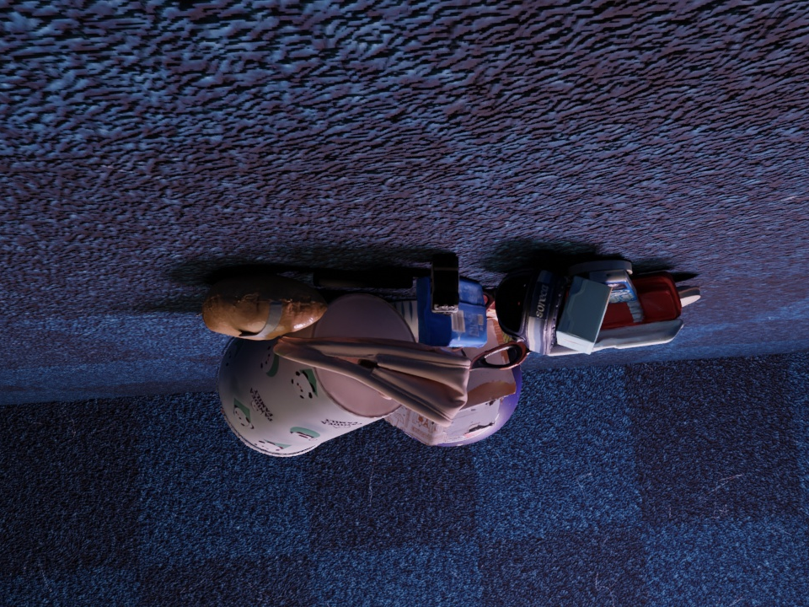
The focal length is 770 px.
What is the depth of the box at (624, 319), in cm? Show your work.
Edges: (556, 324), (683, 321)
Physical size parallel to the image plane ≈ 18.4 cm
Size in pixels = √((683 − 556)² + (324 − 321)²) = 127 px
Distance = focal length × physical size / size in pixels = 770 × 18.4 / 127 = 111.6 cm
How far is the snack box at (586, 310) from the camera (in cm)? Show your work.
Edges: (593, 280), (571, 349)
Physical size parallel to the image plane ≈ 9.4 cm
Size in pixels = √((593 − 571)² + (349 − 280)²) = 72 px
Distance = focal length × physical size / size in pixels = 770 × 9.4 / 72 = 100.5 cm
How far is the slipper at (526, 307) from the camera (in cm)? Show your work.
Edges: (538, 269), (538, 353)
Physical size parallel to the image plane ≈ 11.0 cm
Size in pixels = 353 − 269 = 84 px
Distance = focal length × physical size / size in pixels = 770 × 11.0 / 84 = 100.8 cm
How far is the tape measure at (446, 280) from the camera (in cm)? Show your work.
Edges: (445, 253), (444, 314)
Physical size parallel to the image plane ≈ 7.2 cm
Size in pixels = √((445 − 444)² + (314 − 253)²) = 61 px
Distance = focal length × physical size / size in pixels = 770 × 7.2 / 61 = 90.9 cm
